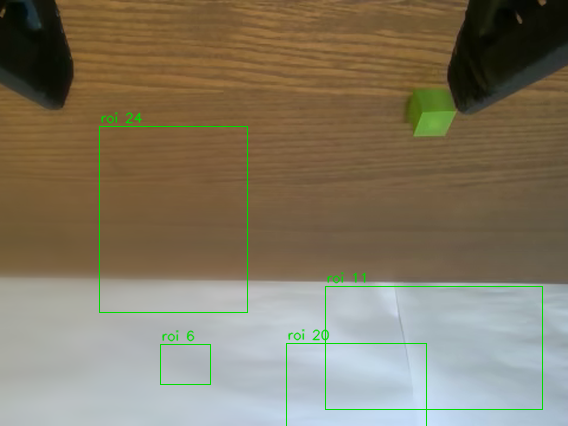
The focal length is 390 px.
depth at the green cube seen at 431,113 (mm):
299
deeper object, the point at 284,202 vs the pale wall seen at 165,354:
pale wall seen at 165,354
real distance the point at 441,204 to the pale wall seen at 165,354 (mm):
422
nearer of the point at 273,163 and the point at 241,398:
point at 273,163
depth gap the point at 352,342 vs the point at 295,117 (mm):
251
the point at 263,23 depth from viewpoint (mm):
258
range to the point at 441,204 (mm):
451
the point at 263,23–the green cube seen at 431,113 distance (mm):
142
